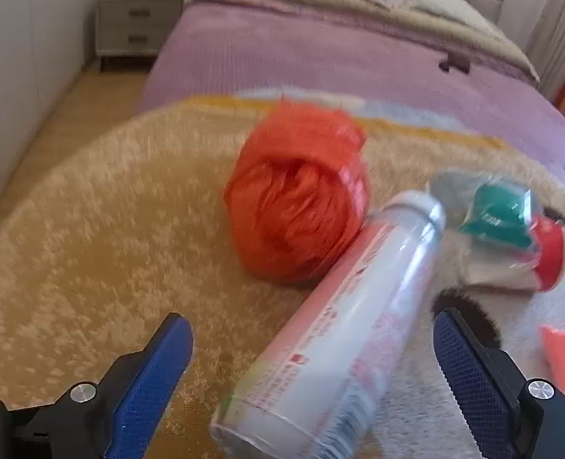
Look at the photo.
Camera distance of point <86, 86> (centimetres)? Close to 162.7 cm.
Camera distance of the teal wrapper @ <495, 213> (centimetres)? Close to 19.7 cm.
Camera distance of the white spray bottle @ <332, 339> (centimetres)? Close to 12.5 cm.
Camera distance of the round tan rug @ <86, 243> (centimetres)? Close to 18.2 cm.
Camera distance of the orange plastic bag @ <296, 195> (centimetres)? Close to 15.9 cm.
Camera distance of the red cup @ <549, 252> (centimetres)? Close to 19.0 cm.
